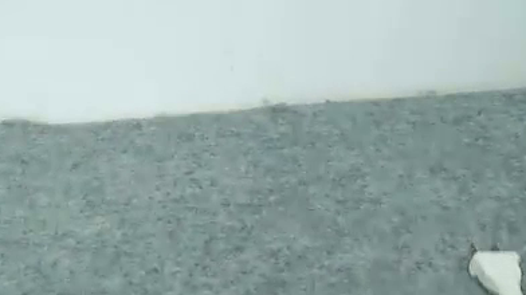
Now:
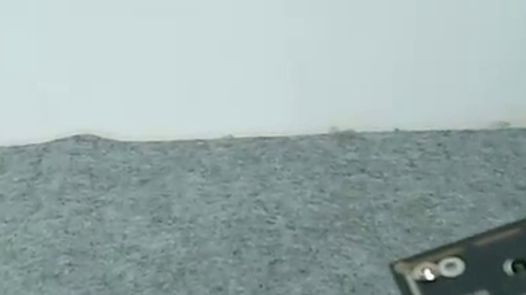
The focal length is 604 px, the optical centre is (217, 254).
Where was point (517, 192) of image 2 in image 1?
[443, 158]
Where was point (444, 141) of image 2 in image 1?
[374, 110]
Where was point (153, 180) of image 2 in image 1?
[86, 163]
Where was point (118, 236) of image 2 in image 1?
[52, 223]
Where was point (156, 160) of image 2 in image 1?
[88, 142]
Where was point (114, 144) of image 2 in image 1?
[44, 127]
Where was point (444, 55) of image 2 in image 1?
[369, 25]
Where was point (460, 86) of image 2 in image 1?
[387, 55]
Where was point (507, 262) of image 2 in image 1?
moved
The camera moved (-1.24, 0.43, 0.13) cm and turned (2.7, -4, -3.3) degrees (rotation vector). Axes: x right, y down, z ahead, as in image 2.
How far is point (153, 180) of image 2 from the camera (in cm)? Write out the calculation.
Same point in image 1: (86, 163)
Lens distortion: small
With the camera's turn undone = (86, 163) rotated by (-2.7, 4, 3.3) degrees = (135, 187)
Parallax in x = 135 - 153 = -18 px
Pixels from centre = 135 - 217 = -82 px
Depth = (focal length × move right - pixels from centre × move ahead) / parallax = (604 × (-1.24) - (-82) × 0.13) / (-18) = (-748.96 - (-10.66)) / (-18) = -738.3 / (-18) = 41.0 cm
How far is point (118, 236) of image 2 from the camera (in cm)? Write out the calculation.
Same point in image 1: (52, 223)
Lens distortion: small
With the camera's turn undone = (52, 223) rotated by (-2.7, 4, 3.3) degrees = (98, 244)
Parallax in x = 98 - 118 = -20 px
Pixels from centre = 98 - 217 = -119 px
Depth = (focal length × move right - pixels from centre × move ahead) / parallax = (604 × (-1.24) - (-119) × 0.13) / (-20) = (-748.96 - (-15.47)) / (-20) = -733.49 / (-20) = 36.7 cm
